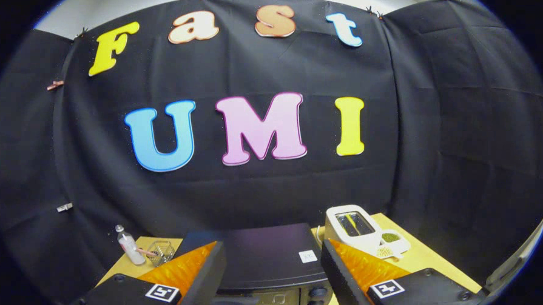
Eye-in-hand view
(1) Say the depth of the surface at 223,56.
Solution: 31.4 in
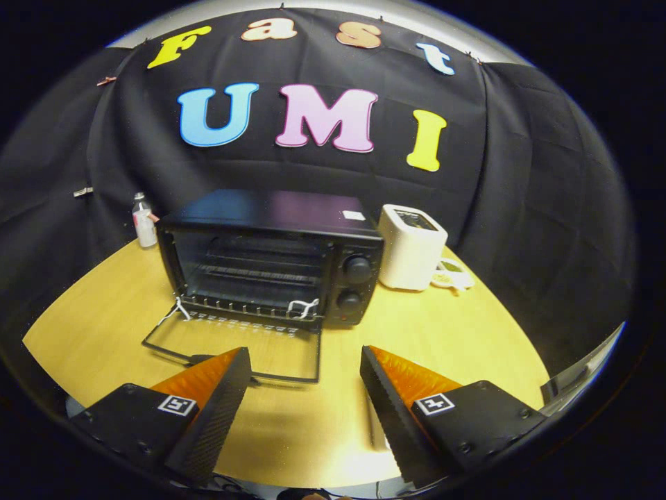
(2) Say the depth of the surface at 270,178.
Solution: 30.7 in
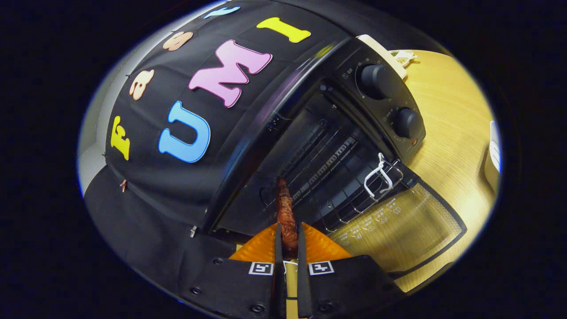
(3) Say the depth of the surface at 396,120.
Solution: 4.5 in
